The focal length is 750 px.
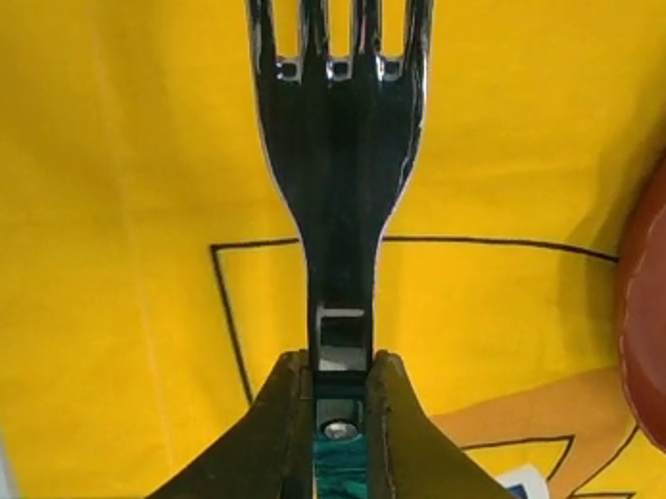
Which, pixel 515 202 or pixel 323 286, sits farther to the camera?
pixel 515 202

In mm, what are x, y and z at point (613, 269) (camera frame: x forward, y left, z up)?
(219, -82, -6)

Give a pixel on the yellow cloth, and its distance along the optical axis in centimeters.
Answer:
(58,104), 15.7 centimeters

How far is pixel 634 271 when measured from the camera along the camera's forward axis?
20.9cm

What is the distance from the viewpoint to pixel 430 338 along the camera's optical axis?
8.47 inches

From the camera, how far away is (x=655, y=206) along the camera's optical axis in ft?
0.657

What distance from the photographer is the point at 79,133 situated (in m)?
0.162

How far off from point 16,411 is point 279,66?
0.130 m

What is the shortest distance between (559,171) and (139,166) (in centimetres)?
10.7

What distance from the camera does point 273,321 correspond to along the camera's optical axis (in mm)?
198

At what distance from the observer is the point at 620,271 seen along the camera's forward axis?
215mm

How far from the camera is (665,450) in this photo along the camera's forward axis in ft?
0.768

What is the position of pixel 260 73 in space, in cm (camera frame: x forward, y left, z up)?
(11.3, 1.1, 2.6)

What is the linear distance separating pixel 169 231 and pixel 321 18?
8.4 centimetres

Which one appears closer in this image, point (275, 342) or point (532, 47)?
point (532, 47)

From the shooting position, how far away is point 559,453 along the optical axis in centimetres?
25.6

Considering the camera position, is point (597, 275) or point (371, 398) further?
point (597, 275)

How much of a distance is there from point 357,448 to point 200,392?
0.081 meters
